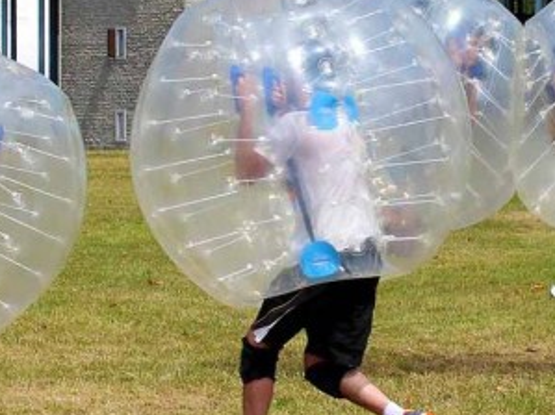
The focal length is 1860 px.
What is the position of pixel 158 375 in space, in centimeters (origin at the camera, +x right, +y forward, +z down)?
(-68, 1059, 96)

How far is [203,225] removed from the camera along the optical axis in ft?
25.0

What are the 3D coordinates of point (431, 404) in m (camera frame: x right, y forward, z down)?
(0.79, 9.55, 1.02)

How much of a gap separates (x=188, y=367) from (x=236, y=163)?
3.55m

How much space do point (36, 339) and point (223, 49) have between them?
15.9 ft

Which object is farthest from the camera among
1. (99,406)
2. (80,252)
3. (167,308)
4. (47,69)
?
(47,69)

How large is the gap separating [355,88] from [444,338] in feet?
15.9

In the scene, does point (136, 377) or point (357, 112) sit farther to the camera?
point (136, 377)

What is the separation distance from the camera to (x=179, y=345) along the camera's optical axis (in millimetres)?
11850

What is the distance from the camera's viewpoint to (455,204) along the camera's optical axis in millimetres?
7860

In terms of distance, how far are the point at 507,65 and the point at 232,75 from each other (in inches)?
122

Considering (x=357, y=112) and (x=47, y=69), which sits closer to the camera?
(x=357, y=112)

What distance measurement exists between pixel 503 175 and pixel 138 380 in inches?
92.2

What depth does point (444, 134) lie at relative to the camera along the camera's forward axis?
25.3ft

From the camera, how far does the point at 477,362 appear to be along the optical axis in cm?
1104

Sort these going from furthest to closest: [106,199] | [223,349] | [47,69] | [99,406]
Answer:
[47,69]
[106,199]
[223,349]
[99,406]

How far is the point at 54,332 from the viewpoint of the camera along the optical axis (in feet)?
40.7

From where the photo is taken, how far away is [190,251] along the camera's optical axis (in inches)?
303

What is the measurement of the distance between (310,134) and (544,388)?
124 inches

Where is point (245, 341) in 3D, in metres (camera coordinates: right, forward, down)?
(-0.13, 7.84, 0.57)

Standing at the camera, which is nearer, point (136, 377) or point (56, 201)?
point (56, 201)

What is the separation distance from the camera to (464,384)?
10156mm

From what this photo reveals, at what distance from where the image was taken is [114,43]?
60680 millimetres
